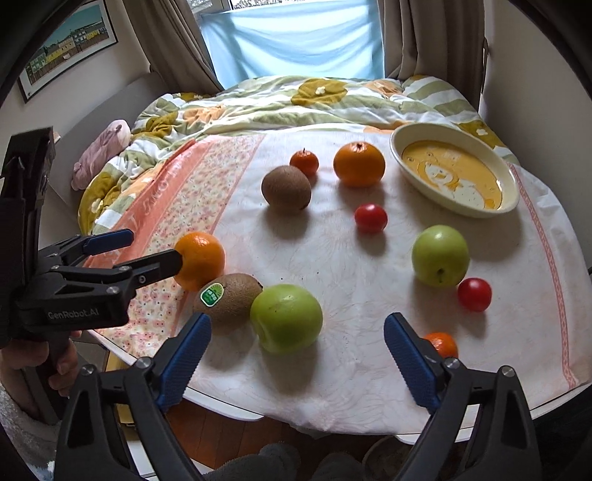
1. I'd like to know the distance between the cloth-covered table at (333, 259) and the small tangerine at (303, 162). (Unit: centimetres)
About 13.1 centimetres apart.
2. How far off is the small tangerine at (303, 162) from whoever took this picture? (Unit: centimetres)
It's roughly 26.6 centimetres from the lens.
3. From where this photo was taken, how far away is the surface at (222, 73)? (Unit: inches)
Roughly 46.1 inches.
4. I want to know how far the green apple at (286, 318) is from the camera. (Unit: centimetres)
Approximately 14.3 centimetres.
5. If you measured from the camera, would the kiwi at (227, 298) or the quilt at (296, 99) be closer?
It looks like the kiwi is nearer.
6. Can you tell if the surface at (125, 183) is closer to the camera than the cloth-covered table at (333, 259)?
no
